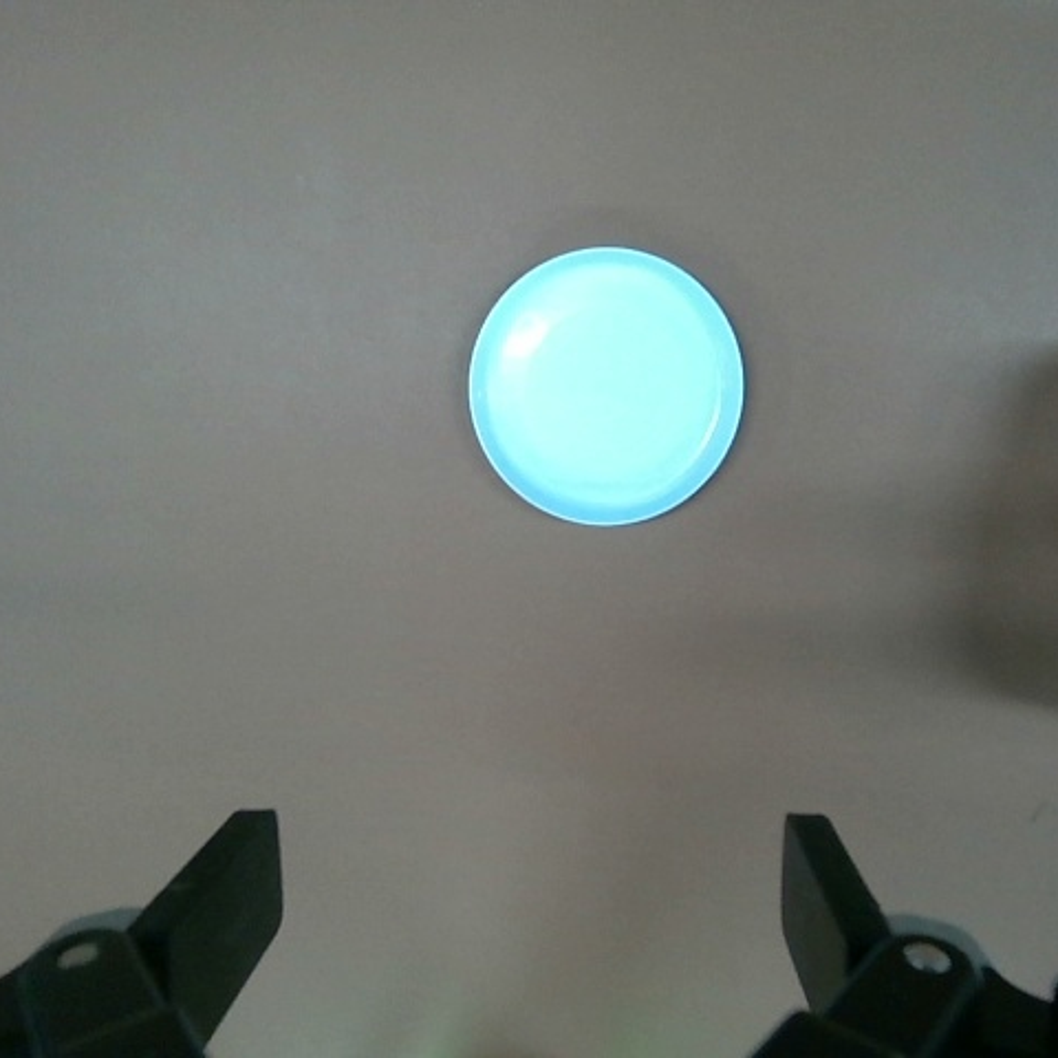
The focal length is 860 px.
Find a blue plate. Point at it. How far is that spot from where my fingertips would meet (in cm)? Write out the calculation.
Where the fingertips would meet: at (530, 861), depth ≈ 16.4 cm
Blue plate: at (605, 369), depth ≈ 58.6 cm
Forward = object depth - fingertip depth = 58.6 - 16.4 = 42.2 cm
Right of the fingertips ≈ 2.4 cm
Down from the fingertips ≈ -17.8 cm
Total distance = sqrt(forward^2 + right^2 + down^2) = sqrt(42.2^2 + 2.4^2 + (-17.8)^2) = 45.9 cm
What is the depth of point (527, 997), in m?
0.678
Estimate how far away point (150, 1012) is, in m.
0.088
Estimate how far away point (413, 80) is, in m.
0.567
